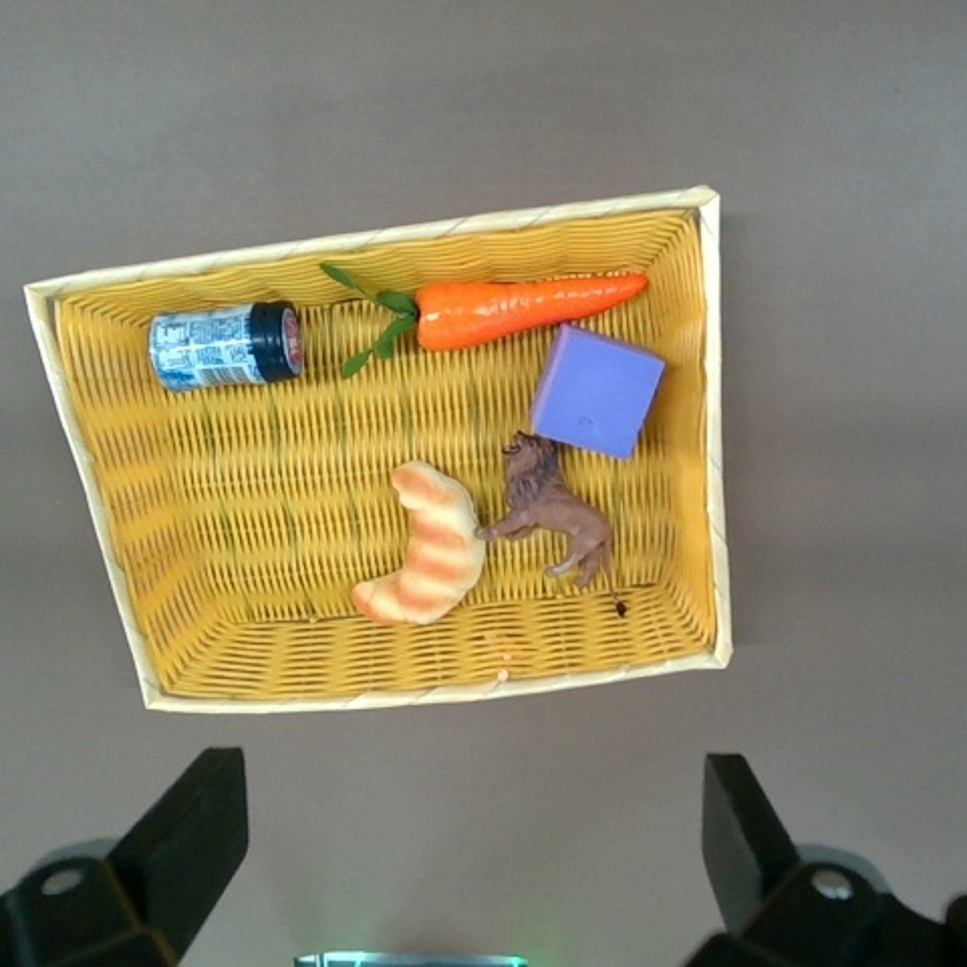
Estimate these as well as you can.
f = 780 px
Up or down, in the image from the gripper's camera, to point the fingers at the yellow basket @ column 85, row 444?
Answer:
up
left or right of the gripper, the yellow basket?
Answer:
left
Tool tip moves 43 cm along its heading. Still short of the yellow basket afterwards? Return a boolean.
Answer:
false
